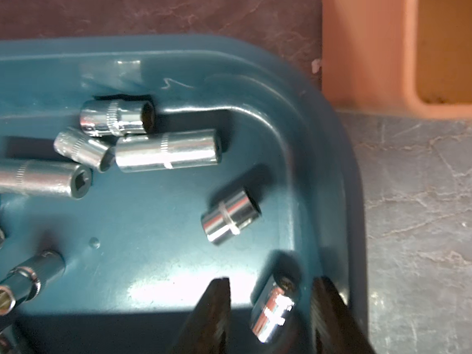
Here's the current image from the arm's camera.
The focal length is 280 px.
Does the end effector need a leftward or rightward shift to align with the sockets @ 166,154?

Left.

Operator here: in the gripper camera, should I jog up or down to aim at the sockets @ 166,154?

Up.

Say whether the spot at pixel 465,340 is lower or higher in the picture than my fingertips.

Lower.

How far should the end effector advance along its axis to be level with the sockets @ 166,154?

5.1 cm.

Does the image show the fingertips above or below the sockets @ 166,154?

Below.

